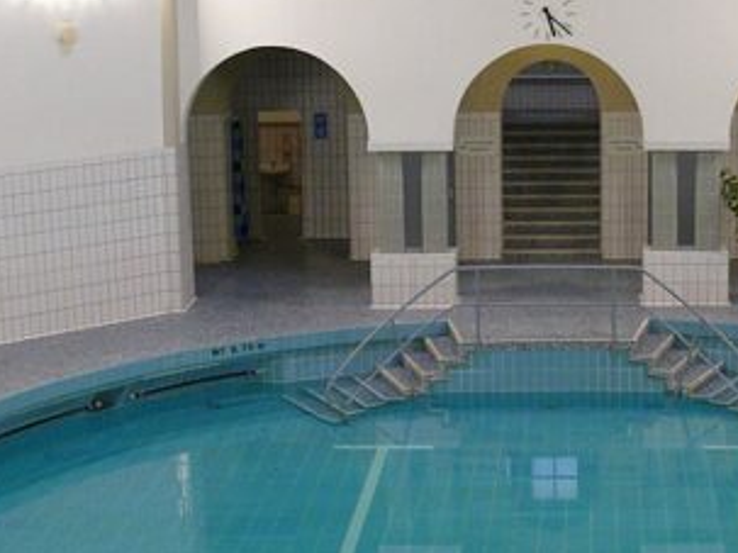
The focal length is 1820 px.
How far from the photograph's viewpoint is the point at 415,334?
20719 millimetres

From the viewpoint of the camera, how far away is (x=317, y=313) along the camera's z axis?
69.9ft

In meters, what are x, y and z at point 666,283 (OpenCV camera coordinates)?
(3.53, 0.09, 21.43)

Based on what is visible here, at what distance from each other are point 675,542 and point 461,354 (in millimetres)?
5567

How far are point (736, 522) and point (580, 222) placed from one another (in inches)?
386

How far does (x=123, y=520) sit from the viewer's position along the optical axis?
624 inches

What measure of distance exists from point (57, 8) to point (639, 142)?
793 centimetres

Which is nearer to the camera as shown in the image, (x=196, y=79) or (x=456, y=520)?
(x=456, y=520)

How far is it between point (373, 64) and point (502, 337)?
12.1ft

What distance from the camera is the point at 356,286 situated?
2276cm

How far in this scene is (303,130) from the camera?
85.3ft

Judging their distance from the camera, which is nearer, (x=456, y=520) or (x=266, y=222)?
(x=456, y=520)

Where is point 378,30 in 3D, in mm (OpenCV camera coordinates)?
(117, -2885, 21350)

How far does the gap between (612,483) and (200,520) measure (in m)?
3.67

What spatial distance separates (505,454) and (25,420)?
475 cm

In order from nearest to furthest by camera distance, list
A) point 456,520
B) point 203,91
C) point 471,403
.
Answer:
point 456,520 → point 471,403 → point 203,91

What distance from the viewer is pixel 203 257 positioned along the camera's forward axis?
24.7 m

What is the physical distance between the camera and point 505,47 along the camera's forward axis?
69.7ft

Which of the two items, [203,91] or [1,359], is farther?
[203,91]

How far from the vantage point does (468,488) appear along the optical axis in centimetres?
1629

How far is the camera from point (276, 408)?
1902 centimetres

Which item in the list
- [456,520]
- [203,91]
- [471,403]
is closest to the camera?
[456,520]

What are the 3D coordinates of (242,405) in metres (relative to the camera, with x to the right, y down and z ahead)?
(-1.31, 1.34, 19.19)
